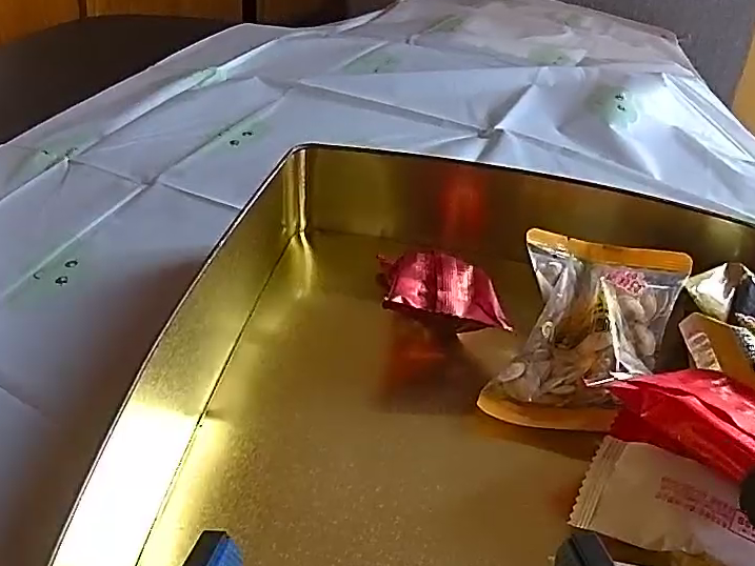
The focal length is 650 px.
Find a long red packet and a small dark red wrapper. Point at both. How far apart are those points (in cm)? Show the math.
Long red packet: at (716, 420), depth ≈ 18.7 cm
Small dark red wrapper: at (438, 286), depth ≈ 26.9 cm
Difference in the image plane ≈ 9.8 cm
Depth difference = 26.9 - 18.7 = 8.2 cm
Total distance = sqrt(difference in the image plane^2 + depth difference^2) = sqrt(9.8^2 + 8.2^2) = 12.8 cm
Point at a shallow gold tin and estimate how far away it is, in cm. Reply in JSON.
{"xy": [202, 391], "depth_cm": 24.3}
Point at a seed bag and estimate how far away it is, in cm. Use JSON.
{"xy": [575, 330], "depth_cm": 25.5}
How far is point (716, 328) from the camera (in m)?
0.241
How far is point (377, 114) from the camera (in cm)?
43.9
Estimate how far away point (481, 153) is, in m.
0.409
